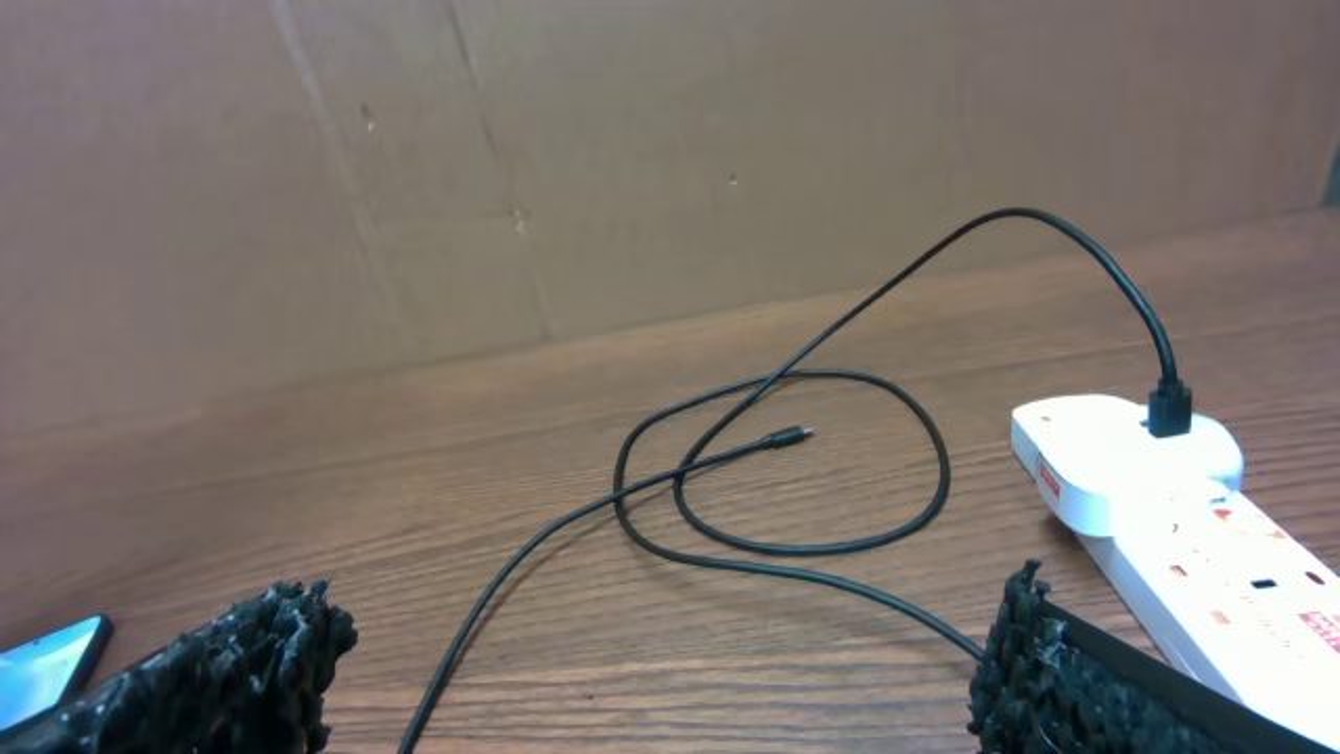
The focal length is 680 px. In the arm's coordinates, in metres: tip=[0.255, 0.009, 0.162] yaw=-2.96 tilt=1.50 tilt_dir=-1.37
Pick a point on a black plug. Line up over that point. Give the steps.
Black plug: pixel (1169, 398)
Where the gripper would land: below the picture
Offset right in the picture ≈ 0.183 m
Offset up in the picture ≈ 0.166 m
Picture right, in the arm's axes = (cos(yaw), sin(yaw)) = (cos(-2.96), sin(-2.96)) = (-0.984, -0.181)
Picture up, in the arm's axes = (-sin(yaw), cos(yaw)) = (0.181, -0.984)
Move = offset right * picture right + offset up * picture up = 0.183 * (-0.984, -0.181) + 0.166 * (0.181, -0.984) = (-0.150, -0.196) m
Goal = tip + move = (0.255, 0.009) + (-0.150, -0.196) = (0.105, -0.187) m
Length of the move = sqrt((-0.150)^2 + (-0.196)^2) = 0.247 m
Already lined up (within 0.02 m)? 0.247 >= 0.02, so no
